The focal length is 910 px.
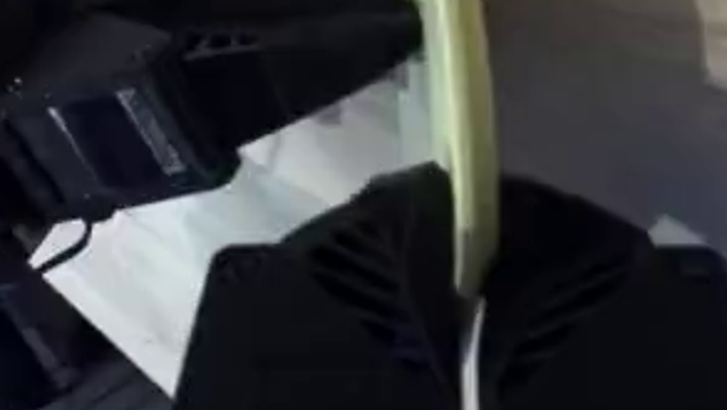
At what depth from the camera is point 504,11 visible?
224 mm

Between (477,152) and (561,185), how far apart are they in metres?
0.08

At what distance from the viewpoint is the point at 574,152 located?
0.23 metres

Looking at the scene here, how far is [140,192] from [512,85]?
0.10 m

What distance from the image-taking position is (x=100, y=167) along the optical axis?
0.23 metres

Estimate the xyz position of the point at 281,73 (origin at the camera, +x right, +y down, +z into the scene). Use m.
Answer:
(-0.019, -0.032, 0.221)

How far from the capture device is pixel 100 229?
0.53 metres

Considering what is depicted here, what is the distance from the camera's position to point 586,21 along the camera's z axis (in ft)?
0.68

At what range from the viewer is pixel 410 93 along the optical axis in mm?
249

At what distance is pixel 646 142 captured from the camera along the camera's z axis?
0.685 feet

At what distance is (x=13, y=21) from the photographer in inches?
9.57

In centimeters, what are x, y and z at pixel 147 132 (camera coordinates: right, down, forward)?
(-5.0, -1.7, 21.8)

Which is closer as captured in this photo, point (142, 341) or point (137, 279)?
point (137, 279)

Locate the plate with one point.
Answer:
[450, 36]

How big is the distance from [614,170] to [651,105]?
0.076 ft

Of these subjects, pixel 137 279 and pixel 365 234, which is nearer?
pixel 365 234

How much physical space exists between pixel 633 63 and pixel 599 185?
3.7 cm

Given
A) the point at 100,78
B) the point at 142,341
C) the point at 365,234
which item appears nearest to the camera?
the point at 365,234
